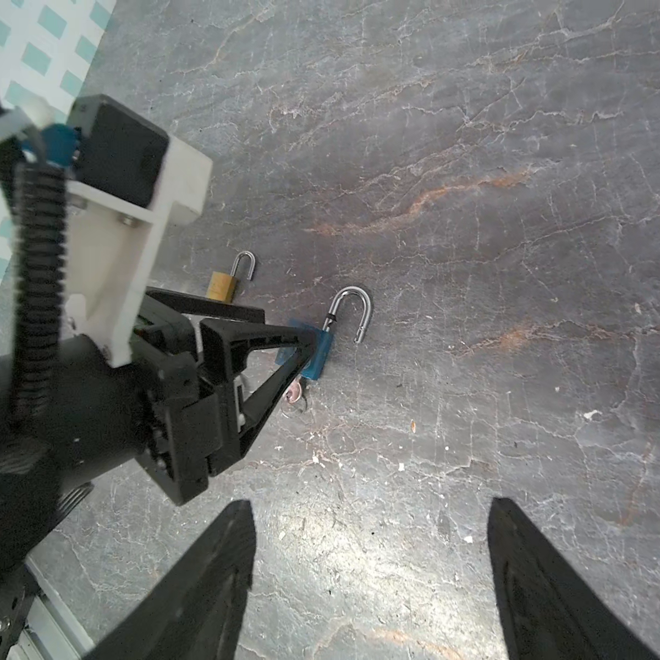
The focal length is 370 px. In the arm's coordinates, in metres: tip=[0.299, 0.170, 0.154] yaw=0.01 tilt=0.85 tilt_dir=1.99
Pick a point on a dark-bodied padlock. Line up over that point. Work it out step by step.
Dark-bodied padlock: pixel (356, 292)
Spot straight below the gripper: (466, 474)
Error right in the picture ≈ -0.072 m
Error up in the picture ≈ 0.118 m
Picture right, in the arm's axes = (cos(yaw), sin(yaw)) = (cos(0.01), sin(0.01)) = (1.000, 0.010)
Picture up, in the arm's axes = (-sin(yaw), cos(yaw)) = (-0.010, 1.000)
Move = error right · picture right + error up · picture up = -0.072 · (1.000, 0.010) + 0.118 · (-0.010, 1.000) = (-0.073, 0.117) m
Target = tip + move = (0.299, 0.170) + (-0.073, 0.117) = (0.226, 0.287) m
Distance to move = √((-0.073)² + 0.117²) = 0.138 m
Lined up to begin with (within 0.02 m)? 0.138 ≥ 0.02, so no
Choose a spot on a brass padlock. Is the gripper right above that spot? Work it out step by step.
Brass padlock: pixel (224, 282)
Spot straight below the gripper: (466, 474)
Error right in the picture ≈ -0.196 m
Error up in the picture ≈ 0.141 m
Picture right, in the arm's axes = (cos(yaw), sin(yaw)) = (cos(0.01), sin(0.01)) = (1.000, 0.010)
Picture up, in the arm's axes = (-sin(yaw), cos(yaw)) = (-0.010, 1.000)
Move = error right · picture right + error up · picture up = -0.196 · (1.000, 0.010) + 0.141 · (-0.010, 1.000) = (-0.197, 0.139) m
Target = tip + move = (0.299, 0.170) + (-0.197, 0.139) = (0.102, 0.309) m
Distance to move = √((-0.197)² + 0.139²) = 0.241 m
Lined up (within 0.02 m)? 0.241 ≥ 0.02, so no
